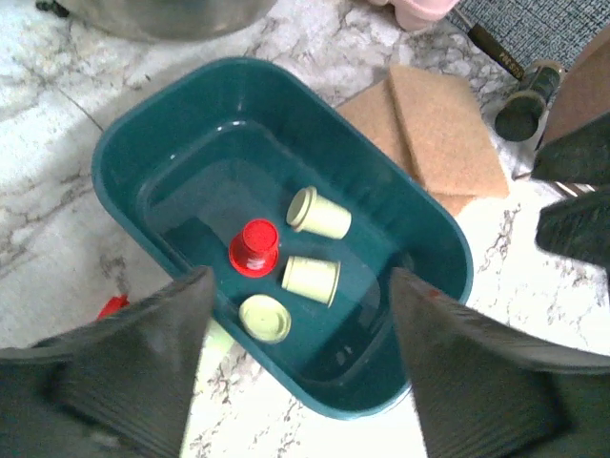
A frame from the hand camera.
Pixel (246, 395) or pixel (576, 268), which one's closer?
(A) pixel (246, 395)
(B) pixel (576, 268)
A

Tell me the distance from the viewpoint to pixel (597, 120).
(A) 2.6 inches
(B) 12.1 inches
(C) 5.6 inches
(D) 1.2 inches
C

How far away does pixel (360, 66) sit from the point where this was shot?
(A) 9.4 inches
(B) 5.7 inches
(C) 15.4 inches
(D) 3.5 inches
C

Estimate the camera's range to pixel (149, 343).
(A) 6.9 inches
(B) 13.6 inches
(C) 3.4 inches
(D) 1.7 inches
C

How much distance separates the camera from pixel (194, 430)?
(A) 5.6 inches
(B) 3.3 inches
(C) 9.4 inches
C

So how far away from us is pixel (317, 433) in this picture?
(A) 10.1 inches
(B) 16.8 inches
A

